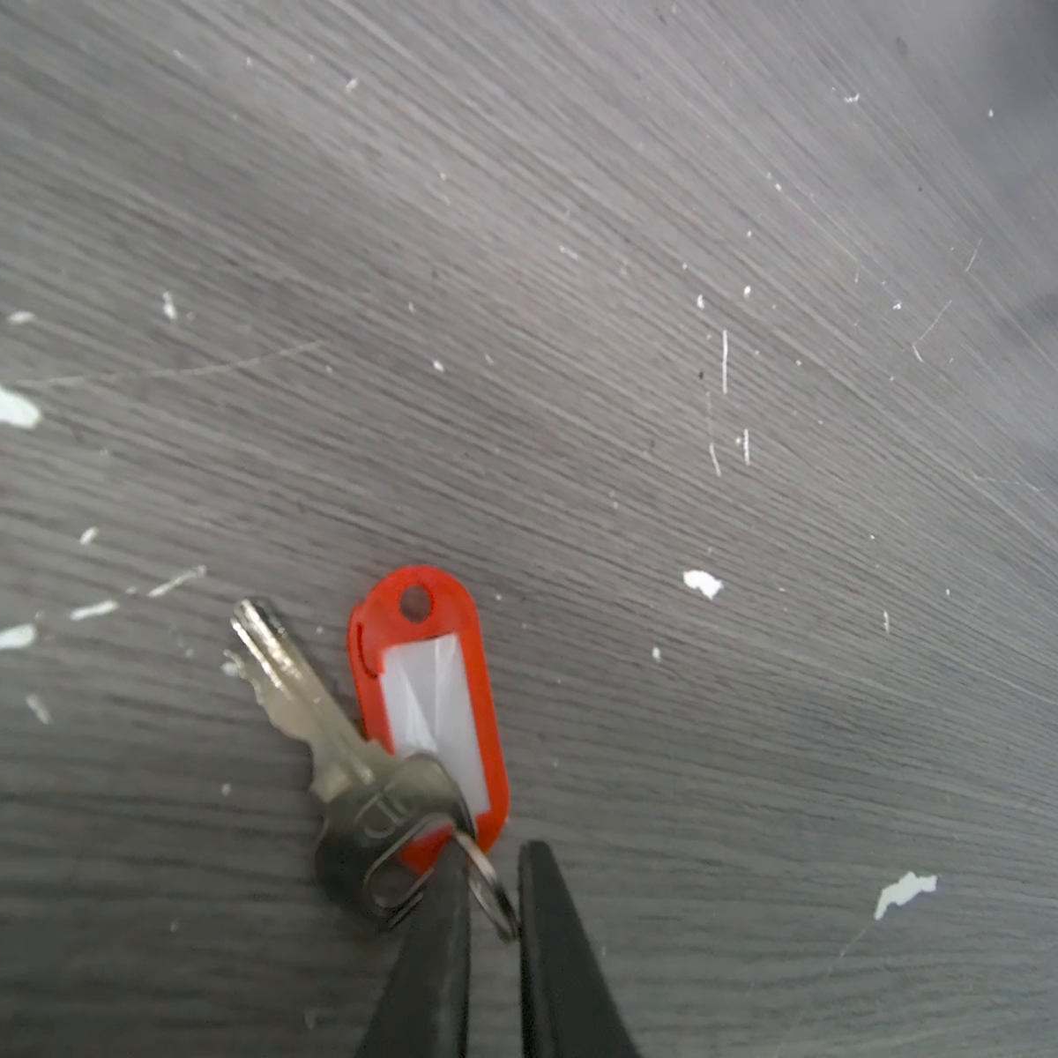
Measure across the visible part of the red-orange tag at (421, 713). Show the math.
True size: about 2.2 cm
Edges: (364, 724), (492, 700)
Apparent size = sqrt((492 - 364)^2 + (724 - 700)^2) = 130 px
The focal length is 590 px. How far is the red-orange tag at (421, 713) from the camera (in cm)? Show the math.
Depth = focal length * true size / apparent size = 590 * 2.2 / 130 = 10.0 cm
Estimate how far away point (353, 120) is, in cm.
10.8
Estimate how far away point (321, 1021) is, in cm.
8.6
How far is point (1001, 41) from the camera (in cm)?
30.5
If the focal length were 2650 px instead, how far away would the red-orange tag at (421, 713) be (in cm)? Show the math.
Depth = focal length * true size / apparent size = 2650 * 2.2 / 130 = 44.8 cm
